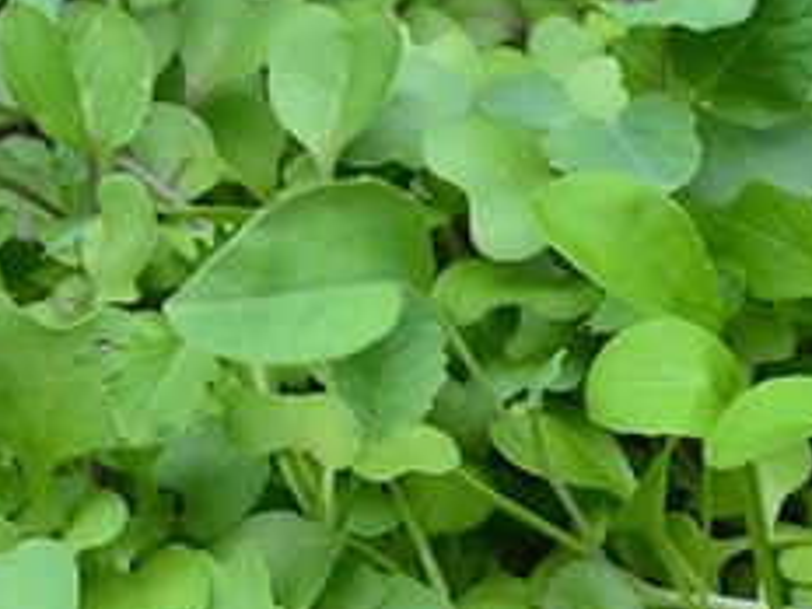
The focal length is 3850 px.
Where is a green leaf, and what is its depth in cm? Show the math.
Location: (309, 278)
Opposite edges: (180, 334), (425, 225)
Size in pixels = √((425 − 180)² + (334 − 225)²) = 268 px
True size ≈ 2.7 cm
Depth = focal length × true size ÷ size in pixels = 3850 × 2.7 ÷ 268 = 38.8 cm
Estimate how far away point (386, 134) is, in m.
0.43
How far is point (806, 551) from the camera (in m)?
0.41
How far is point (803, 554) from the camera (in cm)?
41.4
